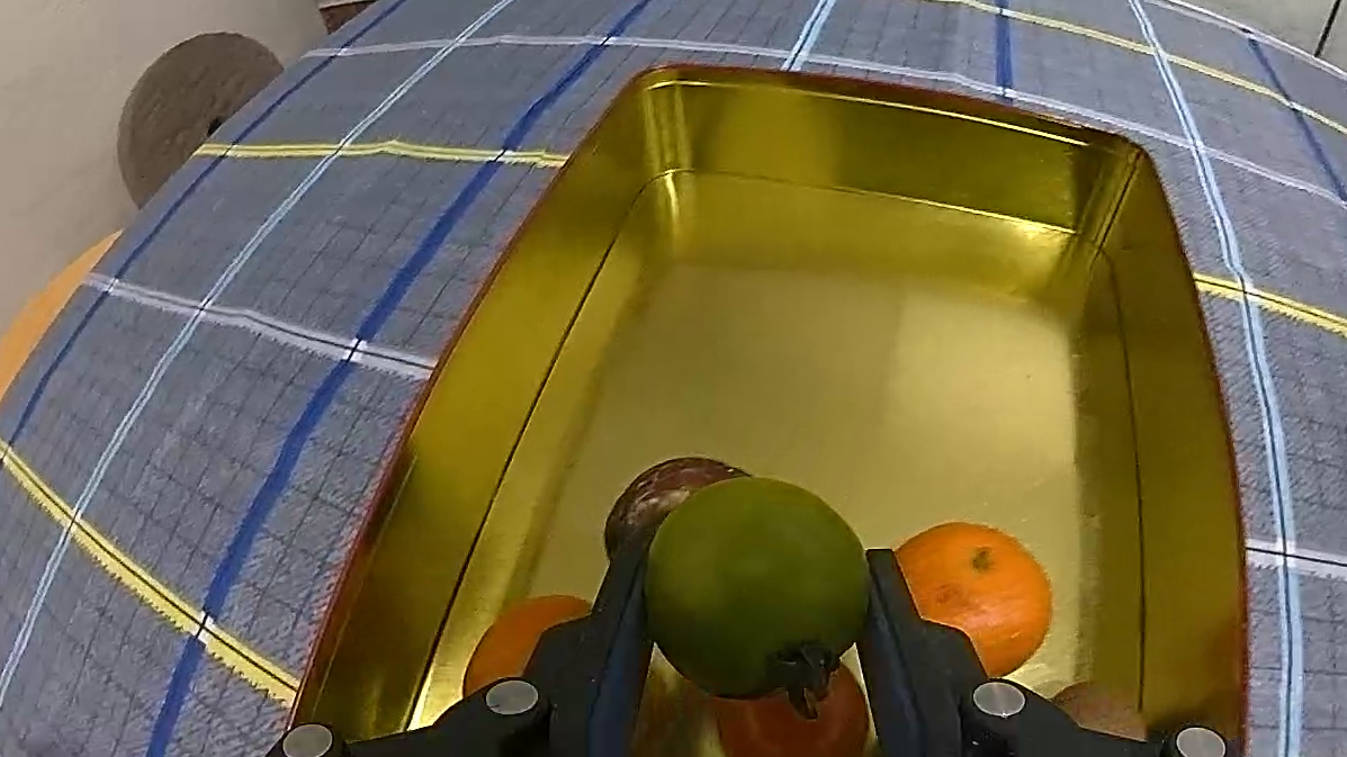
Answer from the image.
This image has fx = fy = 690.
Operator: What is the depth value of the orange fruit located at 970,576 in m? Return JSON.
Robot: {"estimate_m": 0.132}
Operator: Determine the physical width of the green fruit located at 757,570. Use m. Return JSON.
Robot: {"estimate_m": 0.034}
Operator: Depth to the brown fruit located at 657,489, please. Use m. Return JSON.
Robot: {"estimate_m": 0.151}
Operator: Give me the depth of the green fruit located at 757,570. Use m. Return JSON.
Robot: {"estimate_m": 0.097}
